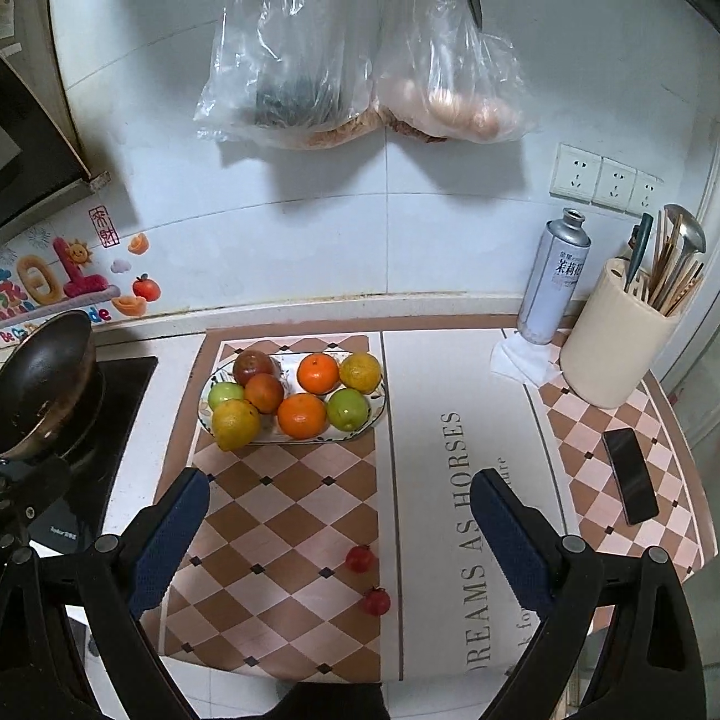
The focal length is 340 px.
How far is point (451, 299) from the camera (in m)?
0.577
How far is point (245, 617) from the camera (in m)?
0.314
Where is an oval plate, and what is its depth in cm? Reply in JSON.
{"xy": [373, 404], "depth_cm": 47.3}
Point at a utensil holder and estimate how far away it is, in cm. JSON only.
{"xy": [617, 343], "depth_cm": 36.3}
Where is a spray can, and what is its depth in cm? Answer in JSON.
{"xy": [553, 277], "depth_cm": 44.0}
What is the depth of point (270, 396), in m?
0.440
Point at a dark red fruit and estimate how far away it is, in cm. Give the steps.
Location: (254, 366)
Endpoints: (233, 371), (272, 358)
Span in the image = √((272 - 233)² + (371 - 358)²) = 41 px
True span ≈ 6.0 cm
Distance = focal length × true span / span in the image = 340 × 6.0 / 41 = 49.8 cm
